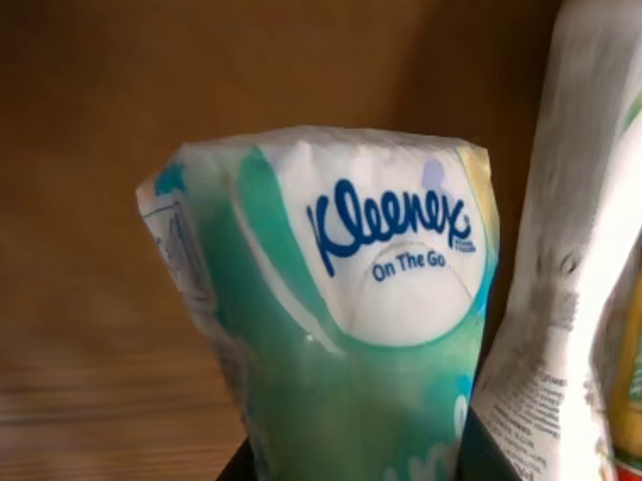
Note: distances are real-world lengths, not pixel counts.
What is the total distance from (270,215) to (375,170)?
0.053ft

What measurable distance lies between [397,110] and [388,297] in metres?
0.150

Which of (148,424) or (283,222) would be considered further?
(148,424)

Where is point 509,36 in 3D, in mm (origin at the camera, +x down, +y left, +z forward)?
(-81, -74, 208)

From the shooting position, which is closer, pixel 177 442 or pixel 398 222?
pixel 398 222

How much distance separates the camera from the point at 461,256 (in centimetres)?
7.9

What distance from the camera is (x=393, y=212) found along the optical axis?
0.075 meters

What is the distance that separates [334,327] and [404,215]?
0.71 inches

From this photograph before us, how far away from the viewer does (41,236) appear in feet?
0.675

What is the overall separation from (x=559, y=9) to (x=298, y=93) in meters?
0.107

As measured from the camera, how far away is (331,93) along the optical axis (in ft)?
0.678

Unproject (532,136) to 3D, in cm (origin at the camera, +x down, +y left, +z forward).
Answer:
(-4.2, -8.5, 21.3)

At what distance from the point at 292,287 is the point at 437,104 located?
159mm

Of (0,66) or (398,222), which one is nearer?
(398,222)

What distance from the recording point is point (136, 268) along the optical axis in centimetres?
20.9

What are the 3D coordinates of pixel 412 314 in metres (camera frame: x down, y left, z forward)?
(0.010, -0.012, 0.072)

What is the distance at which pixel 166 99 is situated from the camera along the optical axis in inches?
8.00

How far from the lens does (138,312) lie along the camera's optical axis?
8.31 inches

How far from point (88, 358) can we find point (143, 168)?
73mm

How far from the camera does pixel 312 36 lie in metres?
0.204

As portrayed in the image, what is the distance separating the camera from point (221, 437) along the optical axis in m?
0.218
